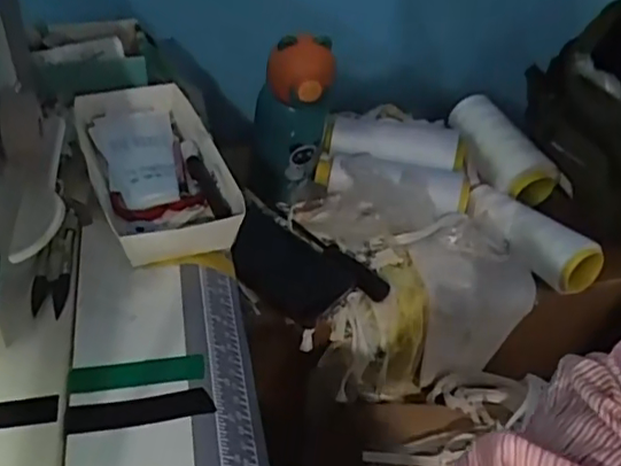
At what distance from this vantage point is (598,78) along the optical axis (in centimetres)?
76.9

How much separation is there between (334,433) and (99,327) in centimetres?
37.9

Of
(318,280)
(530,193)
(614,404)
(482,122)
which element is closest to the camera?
(614,404)

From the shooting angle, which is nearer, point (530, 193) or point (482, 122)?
point (530, 193)

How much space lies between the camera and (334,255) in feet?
2.323

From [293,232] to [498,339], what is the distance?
26.7 centimetres

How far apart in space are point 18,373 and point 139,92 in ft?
0.913

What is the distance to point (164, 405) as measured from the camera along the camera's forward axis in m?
0.352

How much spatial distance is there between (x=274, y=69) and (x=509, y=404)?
1.497ft

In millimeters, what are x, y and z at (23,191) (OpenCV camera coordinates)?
(-165, -24, 361)

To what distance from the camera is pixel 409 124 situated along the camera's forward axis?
0.914 metres

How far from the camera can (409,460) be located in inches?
26.84

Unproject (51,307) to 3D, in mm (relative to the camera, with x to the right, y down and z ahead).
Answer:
(-165, 47, 400)

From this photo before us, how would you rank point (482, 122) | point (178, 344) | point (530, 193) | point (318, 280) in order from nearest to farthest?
point (178, 344)
point (318, 280)
point (530, 193)
point (482, 122)

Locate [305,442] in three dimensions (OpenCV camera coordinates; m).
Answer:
(-0.005, 0.230, 0.706)

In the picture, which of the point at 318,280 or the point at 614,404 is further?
the point at 318,280

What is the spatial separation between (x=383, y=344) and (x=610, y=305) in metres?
0.274

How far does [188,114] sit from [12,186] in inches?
8.17

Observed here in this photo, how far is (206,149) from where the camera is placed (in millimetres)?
506

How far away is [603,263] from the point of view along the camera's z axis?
2.300 ft

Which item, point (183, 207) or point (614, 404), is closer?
point (614, 404)

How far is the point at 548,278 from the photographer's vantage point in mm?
709

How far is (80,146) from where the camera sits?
500 millimetres
